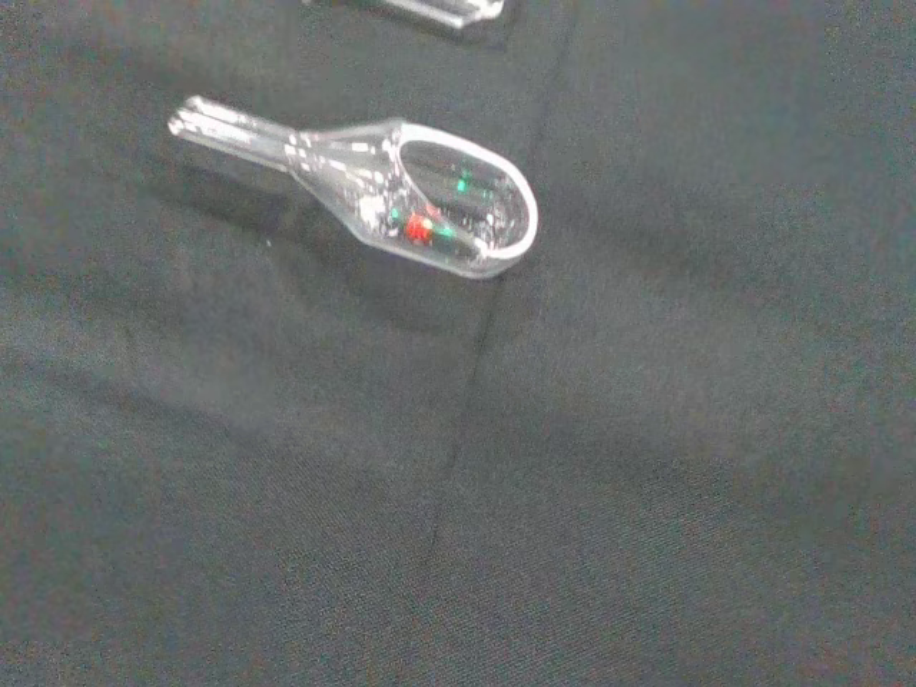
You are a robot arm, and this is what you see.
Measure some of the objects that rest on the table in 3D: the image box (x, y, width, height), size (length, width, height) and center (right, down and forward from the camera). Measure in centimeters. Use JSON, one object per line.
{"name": "clear glass object", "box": [169, 96, 369, 183], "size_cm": [10.7, 3.0, 3.0], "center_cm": [-2.9, -4.8, 25.2]}

